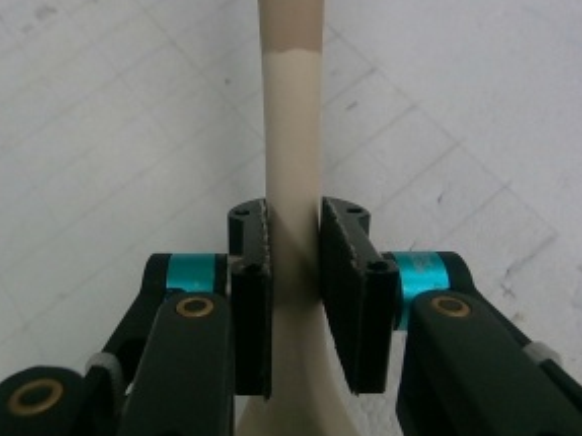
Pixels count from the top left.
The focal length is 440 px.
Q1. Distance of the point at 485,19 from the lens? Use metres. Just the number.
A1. 0.164

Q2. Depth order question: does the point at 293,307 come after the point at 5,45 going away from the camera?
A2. No

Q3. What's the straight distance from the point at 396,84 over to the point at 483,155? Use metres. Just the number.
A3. 0.037

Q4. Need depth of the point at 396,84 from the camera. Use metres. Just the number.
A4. 0.155

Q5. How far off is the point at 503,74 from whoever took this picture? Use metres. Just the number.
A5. 0.156

